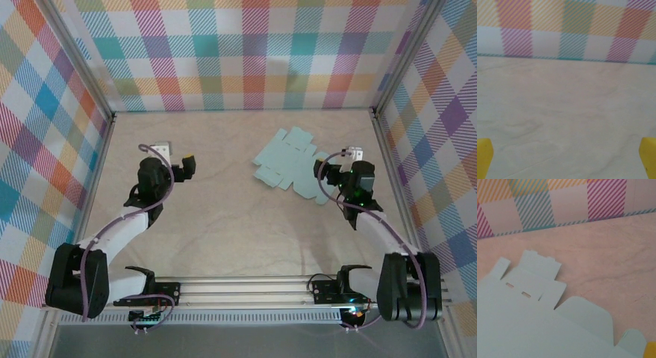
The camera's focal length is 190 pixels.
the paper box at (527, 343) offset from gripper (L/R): Left: 33 millimetres.
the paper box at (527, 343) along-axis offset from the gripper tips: 136 millimetres.
